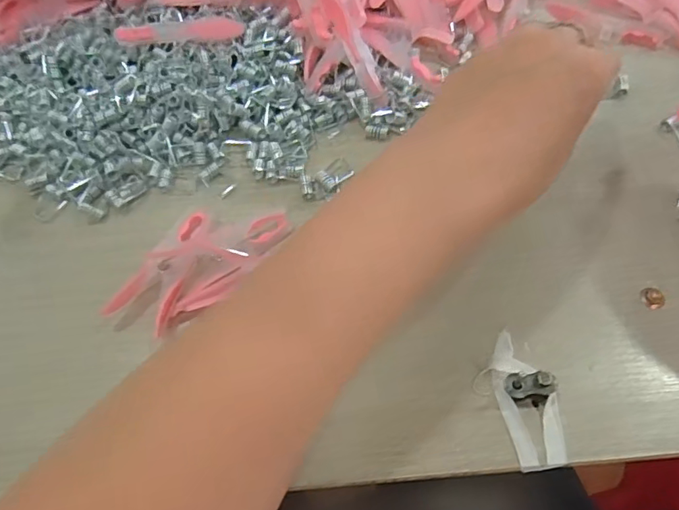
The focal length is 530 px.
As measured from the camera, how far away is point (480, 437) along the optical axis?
24.2 cm

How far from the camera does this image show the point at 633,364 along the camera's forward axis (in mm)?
254

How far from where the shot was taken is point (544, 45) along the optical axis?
0.759 feet

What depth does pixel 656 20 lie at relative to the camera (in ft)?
1.160

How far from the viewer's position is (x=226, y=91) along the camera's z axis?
13.09 inches

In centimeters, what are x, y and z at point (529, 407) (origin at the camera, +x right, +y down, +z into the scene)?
(9.0, 7.2, 24.7)

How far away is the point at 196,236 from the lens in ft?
0.973

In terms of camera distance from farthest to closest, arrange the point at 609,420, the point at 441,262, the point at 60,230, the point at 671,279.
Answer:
the point at 60,230, the point at 671,279, the point at 609,420, the point at 441,262

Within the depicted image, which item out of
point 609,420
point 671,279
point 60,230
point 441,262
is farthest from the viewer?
point 60,230

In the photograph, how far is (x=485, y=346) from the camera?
26.3cm

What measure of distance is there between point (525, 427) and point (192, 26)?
31.2 cm

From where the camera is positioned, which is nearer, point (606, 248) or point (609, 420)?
point (609, 420)

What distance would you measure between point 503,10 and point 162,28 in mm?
231

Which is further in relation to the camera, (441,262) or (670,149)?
(670,149)

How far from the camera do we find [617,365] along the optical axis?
0.255 meters

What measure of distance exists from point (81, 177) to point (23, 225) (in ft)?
0.149

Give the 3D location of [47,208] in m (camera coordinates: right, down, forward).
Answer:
(-0.177, -0.028, 0.322)

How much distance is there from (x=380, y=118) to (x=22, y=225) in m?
0.229

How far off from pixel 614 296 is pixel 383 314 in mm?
146

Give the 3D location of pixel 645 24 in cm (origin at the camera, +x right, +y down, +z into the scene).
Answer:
(20.2, -15.2, 35.4)

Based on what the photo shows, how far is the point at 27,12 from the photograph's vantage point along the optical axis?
0.374 meters

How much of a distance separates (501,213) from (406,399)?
0.340ft
